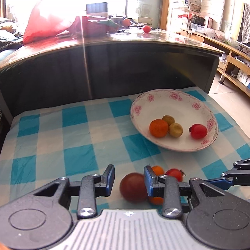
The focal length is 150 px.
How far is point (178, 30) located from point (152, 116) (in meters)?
2.11

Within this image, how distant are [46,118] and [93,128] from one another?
117mm

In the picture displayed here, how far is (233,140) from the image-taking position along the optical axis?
0.27 metres

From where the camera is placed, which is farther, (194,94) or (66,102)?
(194,94)

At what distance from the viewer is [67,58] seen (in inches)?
9.99

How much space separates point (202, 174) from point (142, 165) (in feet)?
0.35

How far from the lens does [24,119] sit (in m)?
0.28

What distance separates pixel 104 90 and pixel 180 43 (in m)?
0.22

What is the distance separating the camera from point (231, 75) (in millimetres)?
1047

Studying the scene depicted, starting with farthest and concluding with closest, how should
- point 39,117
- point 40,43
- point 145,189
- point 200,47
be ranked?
point 40,43
point 200,47
point 39,117
point 145,189

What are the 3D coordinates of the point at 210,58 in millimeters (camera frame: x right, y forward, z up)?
(261, 359, 210)

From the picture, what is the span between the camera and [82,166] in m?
0.23

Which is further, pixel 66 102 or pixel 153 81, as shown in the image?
pixel 153 81

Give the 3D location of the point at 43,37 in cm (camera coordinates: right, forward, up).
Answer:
(-32.8, 44.0, 35.8)

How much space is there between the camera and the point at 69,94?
0.32 m

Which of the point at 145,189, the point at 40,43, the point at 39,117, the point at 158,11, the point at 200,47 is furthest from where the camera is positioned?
the point at 158,11

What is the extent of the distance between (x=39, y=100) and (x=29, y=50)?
0.430 ft

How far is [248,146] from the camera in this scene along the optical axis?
0.25 m

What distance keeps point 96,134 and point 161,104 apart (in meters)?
0.17

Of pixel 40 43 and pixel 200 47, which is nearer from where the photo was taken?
pixel 200 47

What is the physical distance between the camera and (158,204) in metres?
0.18

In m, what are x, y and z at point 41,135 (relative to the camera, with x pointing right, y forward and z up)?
(-0.171, 0.265, -0.019)

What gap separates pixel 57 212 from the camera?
0.05 m
